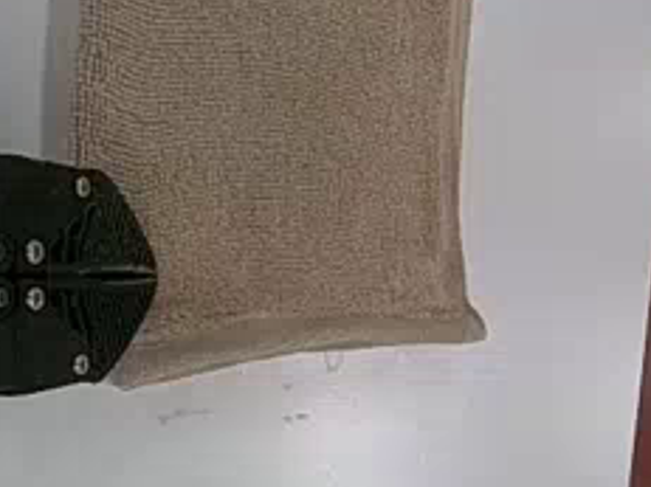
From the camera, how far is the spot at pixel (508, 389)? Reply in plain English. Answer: The distance from the camera to the spot at pixel (508, 389) is 29.9 cm.
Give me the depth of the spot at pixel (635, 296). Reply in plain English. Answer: The depth of the spot at pixel (635, 296) is 36.0 cm.
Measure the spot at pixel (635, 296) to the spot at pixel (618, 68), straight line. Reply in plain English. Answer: Between the spot at pixel (635, 296) and the spot at pixel (618, 68), the distance is 13.4 cm.
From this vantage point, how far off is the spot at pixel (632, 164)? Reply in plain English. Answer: The spot at pixel (632, 164) is at a depth of 35.6 cm.
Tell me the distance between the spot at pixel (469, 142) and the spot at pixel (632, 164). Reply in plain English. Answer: In the real scene, the spot at pixel (469, 142) and the spot at pixel (632, 164) are separated by 13.7 cm, point to point.
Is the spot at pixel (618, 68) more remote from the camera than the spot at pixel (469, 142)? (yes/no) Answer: Yes.
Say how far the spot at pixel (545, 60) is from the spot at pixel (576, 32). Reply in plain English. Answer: The estimated distance from the spot at pixel (576, 32) to the spot at pixel (545, 60) is 3.1 cm.
